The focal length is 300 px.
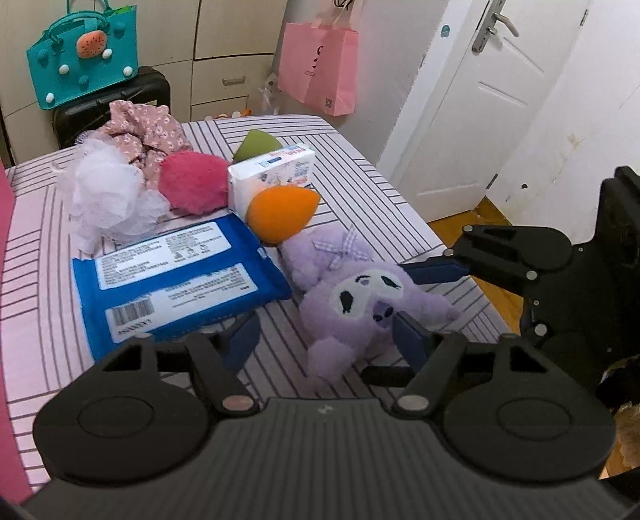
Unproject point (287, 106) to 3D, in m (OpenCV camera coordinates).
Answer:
(-0.137, -0.528, 1.026)

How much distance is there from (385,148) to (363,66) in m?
0.249

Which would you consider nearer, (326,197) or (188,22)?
(326,197)

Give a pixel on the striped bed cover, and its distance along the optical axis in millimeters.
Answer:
(371,200), 293 millimeters

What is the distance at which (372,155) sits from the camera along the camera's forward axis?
842 millimetres

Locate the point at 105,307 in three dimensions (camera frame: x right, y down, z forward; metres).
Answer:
(-0.123, 0.034, 0.133)

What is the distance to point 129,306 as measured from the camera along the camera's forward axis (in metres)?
0.139

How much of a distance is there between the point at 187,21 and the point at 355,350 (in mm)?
1051

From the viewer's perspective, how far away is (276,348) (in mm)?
172

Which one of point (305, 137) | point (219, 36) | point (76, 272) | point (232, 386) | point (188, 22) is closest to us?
point (232, 386)

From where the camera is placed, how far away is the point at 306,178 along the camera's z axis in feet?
0.843

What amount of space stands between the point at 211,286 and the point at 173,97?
102.2 centimetres

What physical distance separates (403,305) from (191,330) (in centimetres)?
12.3

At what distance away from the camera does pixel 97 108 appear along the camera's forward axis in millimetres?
533

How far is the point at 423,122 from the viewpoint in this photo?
2.554 feet

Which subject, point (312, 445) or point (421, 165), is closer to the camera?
point (312, 445)

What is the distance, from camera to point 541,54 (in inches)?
29.09

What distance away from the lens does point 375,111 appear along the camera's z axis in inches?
30.17
